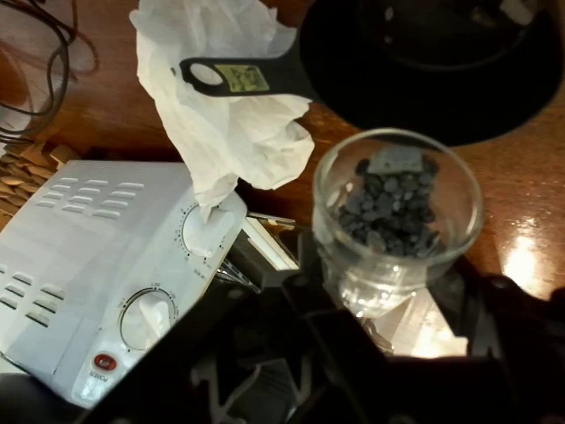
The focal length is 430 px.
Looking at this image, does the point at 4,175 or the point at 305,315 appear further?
the point at 4,175

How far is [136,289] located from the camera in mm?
274

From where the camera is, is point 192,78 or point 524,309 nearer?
point 524,309

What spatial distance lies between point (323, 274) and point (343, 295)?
0.046ft

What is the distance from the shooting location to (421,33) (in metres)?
0.173

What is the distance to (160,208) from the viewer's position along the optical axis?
0.979 feet

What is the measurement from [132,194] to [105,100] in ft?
0.267

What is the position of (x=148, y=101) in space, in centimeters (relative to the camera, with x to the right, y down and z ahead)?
(-9.8, -8.1, 31.8)

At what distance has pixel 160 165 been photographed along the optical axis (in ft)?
1.122

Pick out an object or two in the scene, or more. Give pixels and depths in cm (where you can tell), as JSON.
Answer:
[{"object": "black pot", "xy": [432, 106], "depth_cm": 17.7}, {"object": "clear cup", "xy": [364, 280]}, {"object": "glass cup", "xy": [390, 247]}]

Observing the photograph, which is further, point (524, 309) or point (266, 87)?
point (266, 87)

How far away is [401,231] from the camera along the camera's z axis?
0.148 metres

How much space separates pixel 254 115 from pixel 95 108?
19.7cm

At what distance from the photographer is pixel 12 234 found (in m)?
0.383

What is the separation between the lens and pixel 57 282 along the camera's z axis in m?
0.305

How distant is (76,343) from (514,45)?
0.897 feet

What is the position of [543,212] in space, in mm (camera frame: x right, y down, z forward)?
(143, 0, 233)

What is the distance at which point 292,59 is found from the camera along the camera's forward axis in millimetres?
170
